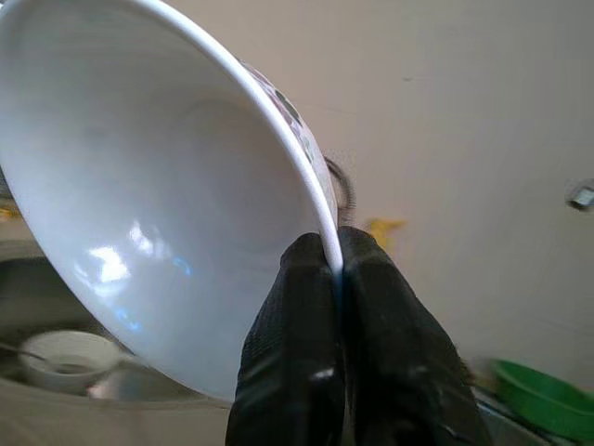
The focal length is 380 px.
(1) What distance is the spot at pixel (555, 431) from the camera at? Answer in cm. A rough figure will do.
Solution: 46 cm
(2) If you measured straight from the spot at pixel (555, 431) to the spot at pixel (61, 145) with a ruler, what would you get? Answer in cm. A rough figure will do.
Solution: 58 cm
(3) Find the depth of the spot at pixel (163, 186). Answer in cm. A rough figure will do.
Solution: 16 cm
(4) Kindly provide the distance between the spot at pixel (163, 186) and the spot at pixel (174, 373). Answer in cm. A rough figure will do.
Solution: 8 cm
